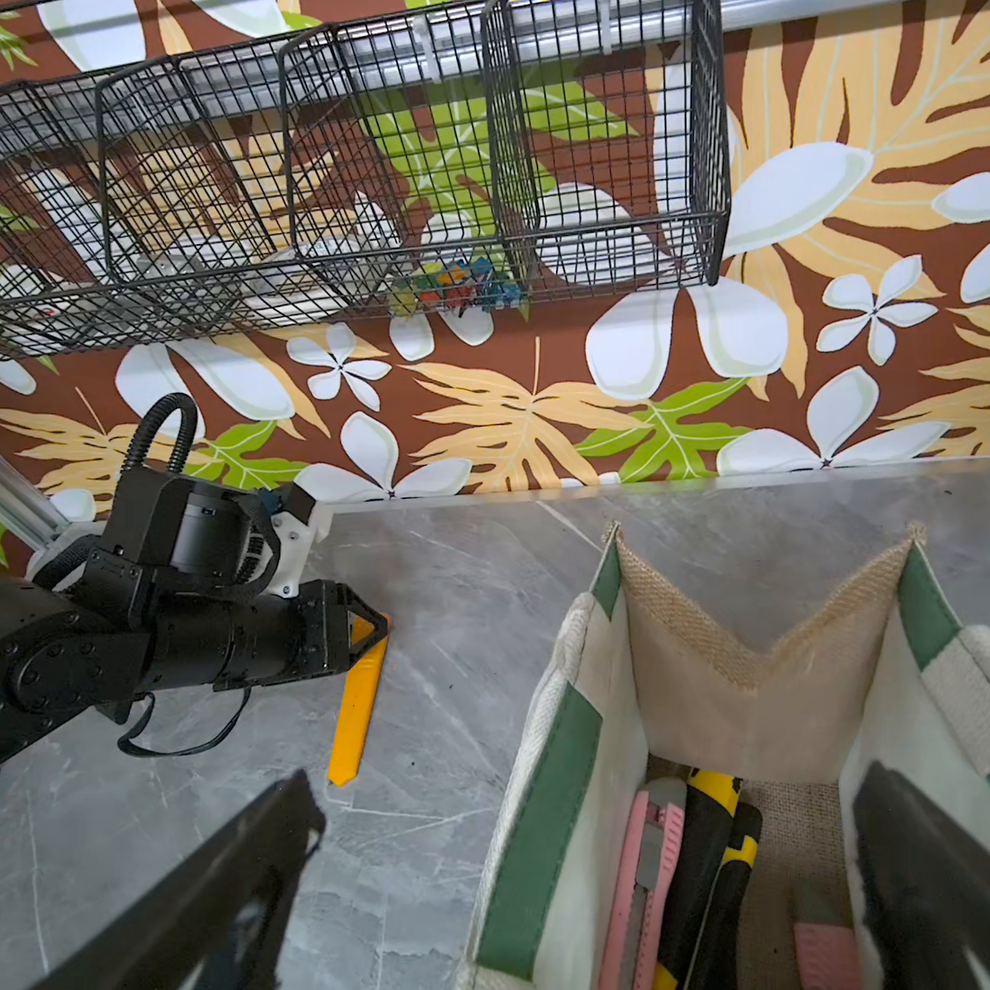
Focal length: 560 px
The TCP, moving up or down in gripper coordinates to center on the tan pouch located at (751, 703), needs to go 9.7 cm down.
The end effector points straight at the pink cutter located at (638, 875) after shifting 3.8 cm to the right and 24.2 cm down.
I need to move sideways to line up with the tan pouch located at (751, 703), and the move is 7.8 cm to the right.
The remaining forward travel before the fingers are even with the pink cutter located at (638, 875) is 13.5 cm.
